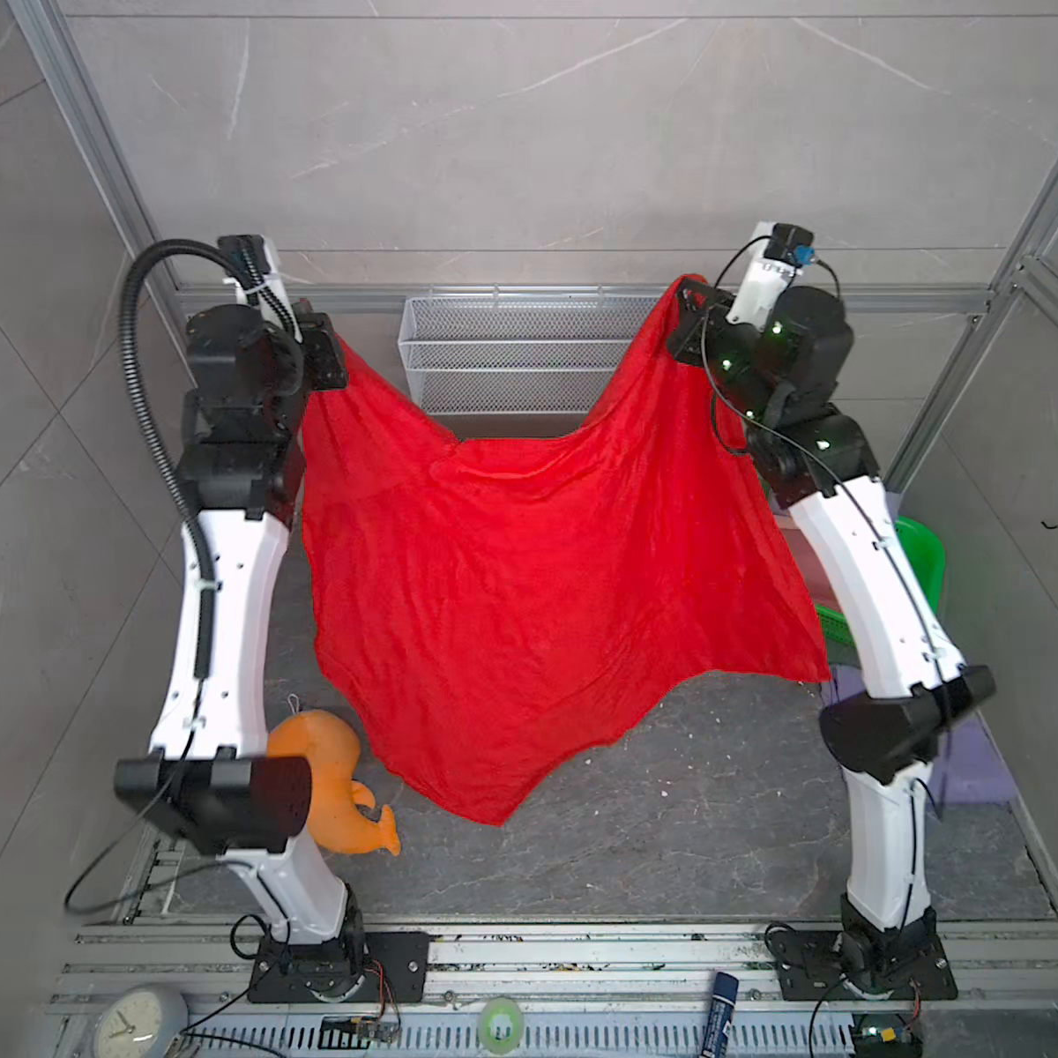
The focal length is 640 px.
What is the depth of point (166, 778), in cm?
47.0
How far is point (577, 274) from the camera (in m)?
0.914
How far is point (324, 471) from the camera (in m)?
0.729
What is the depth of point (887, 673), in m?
0.522
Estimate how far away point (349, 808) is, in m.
0.840
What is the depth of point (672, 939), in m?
0.783
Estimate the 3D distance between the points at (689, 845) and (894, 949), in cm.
25.7
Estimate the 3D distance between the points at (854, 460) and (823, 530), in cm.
6.4
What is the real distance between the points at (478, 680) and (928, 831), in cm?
63.2
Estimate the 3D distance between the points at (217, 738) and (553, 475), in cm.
42.1
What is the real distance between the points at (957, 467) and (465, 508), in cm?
85.1
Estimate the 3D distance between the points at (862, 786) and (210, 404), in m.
0.652
